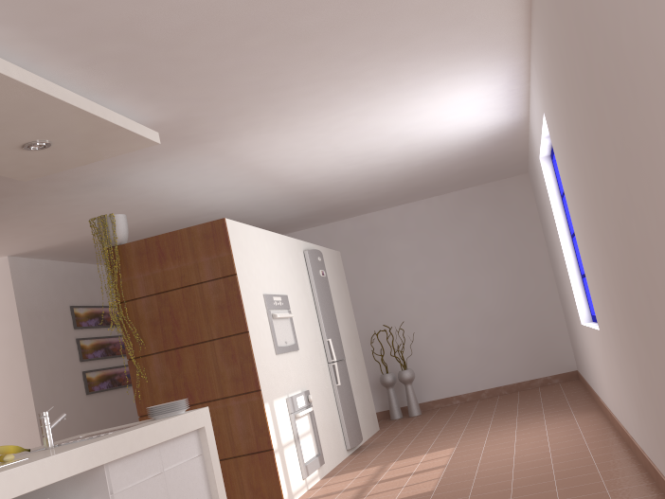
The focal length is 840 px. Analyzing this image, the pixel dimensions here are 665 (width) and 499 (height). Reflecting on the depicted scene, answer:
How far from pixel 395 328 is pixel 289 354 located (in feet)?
12.7

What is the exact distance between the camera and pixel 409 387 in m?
9.75

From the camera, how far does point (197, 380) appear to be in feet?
18.9

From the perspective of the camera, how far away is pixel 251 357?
18.7 feet

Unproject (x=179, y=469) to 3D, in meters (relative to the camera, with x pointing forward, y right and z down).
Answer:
(4.36, -0.79, 1.13)

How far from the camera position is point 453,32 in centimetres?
458

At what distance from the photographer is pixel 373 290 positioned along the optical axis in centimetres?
1031

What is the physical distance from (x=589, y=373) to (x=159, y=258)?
3955 millimetres

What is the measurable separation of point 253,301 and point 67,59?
2.54 metres

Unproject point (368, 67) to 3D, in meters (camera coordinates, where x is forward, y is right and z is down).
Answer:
(4.87, 0.21, -1.05)

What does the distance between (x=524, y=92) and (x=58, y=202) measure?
142 inches

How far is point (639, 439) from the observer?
4330mm

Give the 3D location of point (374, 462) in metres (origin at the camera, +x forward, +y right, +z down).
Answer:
(6.76, 0.34, 1.72)

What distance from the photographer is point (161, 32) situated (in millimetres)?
3779

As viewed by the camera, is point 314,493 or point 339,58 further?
point 314,493

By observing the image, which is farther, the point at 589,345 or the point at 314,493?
the point at 589,345

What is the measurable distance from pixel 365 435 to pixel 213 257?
11.0ft

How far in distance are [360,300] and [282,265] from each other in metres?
3.51

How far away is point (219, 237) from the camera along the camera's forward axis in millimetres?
5800

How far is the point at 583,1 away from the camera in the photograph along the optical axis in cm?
267

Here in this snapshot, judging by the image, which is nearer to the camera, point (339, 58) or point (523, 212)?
point (339, 58)

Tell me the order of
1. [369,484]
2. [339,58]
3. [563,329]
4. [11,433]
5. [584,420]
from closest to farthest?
[339,58], [369,484], [584,420], [11,433], [563,329]

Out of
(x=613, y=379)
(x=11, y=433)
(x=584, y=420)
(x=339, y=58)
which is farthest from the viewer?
(x=11, y=433)
